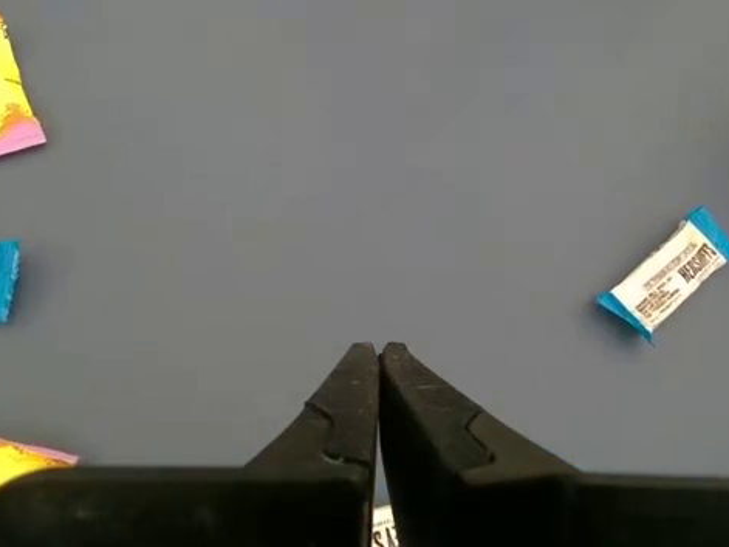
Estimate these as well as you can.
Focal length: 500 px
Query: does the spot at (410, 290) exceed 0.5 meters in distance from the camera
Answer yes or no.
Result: No.
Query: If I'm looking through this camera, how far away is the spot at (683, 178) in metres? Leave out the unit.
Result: 0.307
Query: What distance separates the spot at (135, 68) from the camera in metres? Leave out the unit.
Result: 0.248
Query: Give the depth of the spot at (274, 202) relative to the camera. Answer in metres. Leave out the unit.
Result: 0.241
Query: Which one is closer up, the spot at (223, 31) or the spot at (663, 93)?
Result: spot at (223, 31)
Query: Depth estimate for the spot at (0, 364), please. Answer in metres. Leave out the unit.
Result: 0.188
